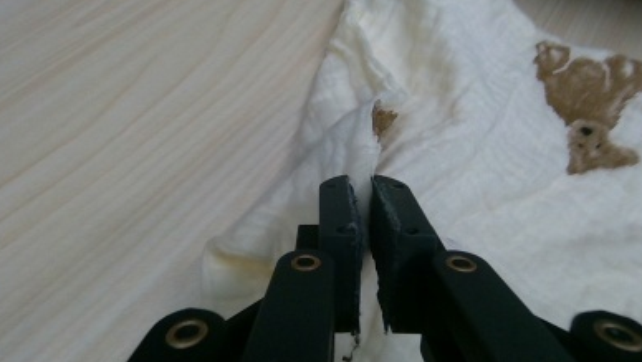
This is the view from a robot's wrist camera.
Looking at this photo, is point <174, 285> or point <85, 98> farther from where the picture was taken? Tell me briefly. Point <85, 98> is the more distant one.
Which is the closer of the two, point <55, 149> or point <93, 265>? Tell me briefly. I'd say point <93, 265>.
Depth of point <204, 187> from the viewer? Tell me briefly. About 0.158 metres from the camera.
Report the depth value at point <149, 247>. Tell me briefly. That's 0.145 metres.
